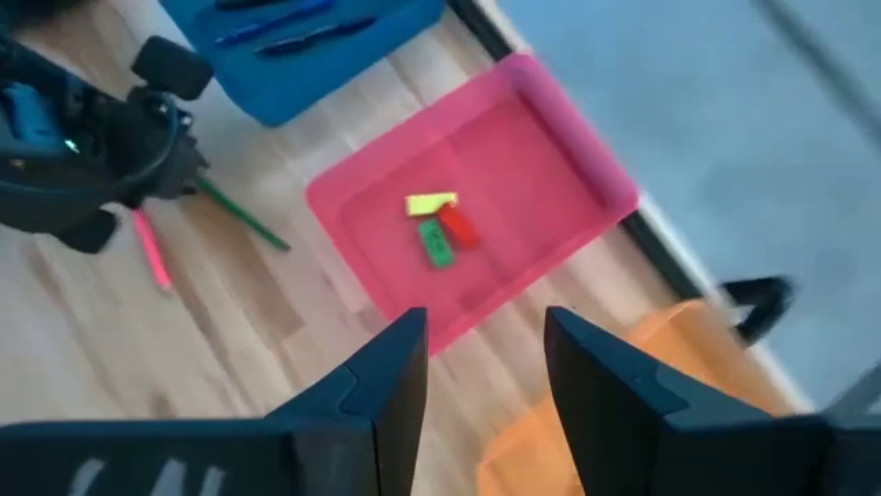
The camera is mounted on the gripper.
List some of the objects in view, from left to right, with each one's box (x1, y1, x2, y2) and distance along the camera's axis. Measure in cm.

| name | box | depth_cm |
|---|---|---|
| blue tray | [161, 0, 445, 127] | 42.1 |
| green pen | [195, 175, 292, 252] | 45.4 |
| black pen | [255, 17, 376, 56] | 48.9 |
| pink tray | [307, 55, 637, 354] | 47.3 |
| yellow block | [406, 192, 457, 216] | 45.3 |
| green block | [418, 219, 454, 269] | 44.8 |
| red block | [436, 203, 480, 248] | 44.8 |
| orange tray | [476, 300, 789, 496] | 42.5 |

